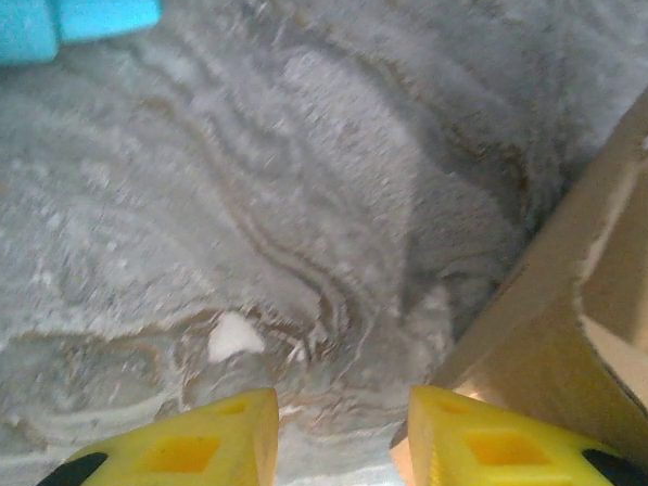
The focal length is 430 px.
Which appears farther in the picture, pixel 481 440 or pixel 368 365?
pixel 368 365

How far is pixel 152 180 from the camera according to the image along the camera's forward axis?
156mm

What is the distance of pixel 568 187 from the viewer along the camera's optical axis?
0.28m

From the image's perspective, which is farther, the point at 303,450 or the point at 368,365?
the point at 368,365

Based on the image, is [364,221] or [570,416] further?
[364,221]

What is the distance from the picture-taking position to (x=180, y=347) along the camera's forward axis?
6.01 inches

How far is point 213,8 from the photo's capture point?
0.580 feet

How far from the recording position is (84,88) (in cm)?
14.9

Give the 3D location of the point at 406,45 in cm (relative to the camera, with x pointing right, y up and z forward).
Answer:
(4.4, 10.6, 22.8)

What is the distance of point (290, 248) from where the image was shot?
0.586 feet

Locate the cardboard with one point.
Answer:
[591, 314]

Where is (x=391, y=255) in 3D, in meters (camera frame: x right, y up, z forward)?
(0.032, -0.006, 0.203)

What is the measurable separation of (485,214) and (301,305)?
0.13 m

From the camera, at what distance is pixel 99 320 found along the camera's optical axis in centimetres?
14.2

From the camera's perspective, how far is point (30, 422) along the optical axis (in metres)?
0.13

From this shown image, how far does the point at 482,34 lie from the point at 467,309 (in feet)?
0.56

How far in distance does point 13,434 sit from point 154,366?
4.2 cm

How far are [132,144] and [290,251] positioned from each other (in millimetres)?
71
